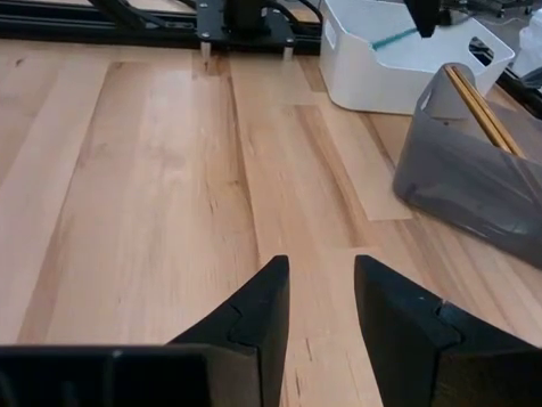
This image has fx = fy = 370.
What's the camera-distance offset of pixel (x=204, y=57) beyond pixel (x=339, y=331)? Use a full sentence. In this image, pixel (x=204, y=57) is behind pixel (x=339, y=331) by roughly 0.238 m.
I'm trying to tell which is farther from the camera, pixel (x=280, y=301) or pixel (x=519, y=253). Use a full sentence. From the camera's viewpoint, the farther of pixel (x=280, y=301) and pixel (x=519, y=253) is pixel (x=519, y=253).
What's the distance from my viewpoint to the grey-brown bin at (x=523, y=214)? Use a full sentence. The distance between the camera and the grey-brown bin at (x=523, y=214) comes out to 0.256 m.
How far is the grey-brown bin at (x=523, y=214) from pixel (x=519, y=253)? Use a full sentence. Going straight from the grey-brown bin at (x=523, y=214) to pixel (x=519, y=253) covers 0.040 m.
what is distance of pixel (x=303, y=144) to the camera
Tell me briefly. Pixel (x=303, y=144) has a depth from the camera of 0.359 m.
